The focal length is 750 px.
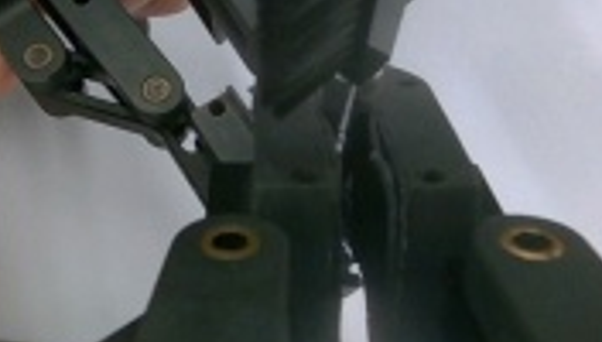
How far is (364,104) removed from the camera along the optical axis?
0.097 metres

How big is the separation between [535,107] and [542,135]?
11 mm

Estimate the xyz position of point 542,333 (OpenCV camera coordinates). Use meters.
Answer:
(0.019, 0.013, 0.061)

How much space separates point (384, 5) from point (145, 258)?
0.692 feet

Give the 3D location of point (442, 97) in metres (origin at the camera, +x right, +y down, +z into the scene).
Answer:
(0.052, -0.027, 0.273)

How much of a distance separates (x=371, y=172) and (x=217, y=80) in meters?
0.214

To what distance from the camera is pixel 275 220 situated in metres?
0.081

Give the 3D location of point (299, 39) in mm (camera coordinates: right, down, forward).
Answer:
(0, -14, 79)

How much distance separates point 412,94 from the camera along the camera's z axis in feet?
0.323

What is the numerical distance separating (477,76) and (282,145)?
19.9 cm

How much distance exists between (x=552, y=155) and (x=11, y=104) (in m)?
0.219

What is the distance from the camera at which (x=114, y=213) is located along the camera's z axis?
11.21 inches

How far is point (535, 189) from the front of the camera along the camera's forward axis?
253mm

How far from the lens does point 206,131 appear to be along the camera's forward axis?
130 millimetres

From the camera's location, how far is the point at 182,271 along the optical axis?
6.9cm

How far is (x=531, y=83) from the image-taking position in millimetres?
267

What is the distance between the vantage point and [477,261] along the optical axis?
7.2 cm

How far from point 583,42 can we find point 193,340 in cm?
24.3
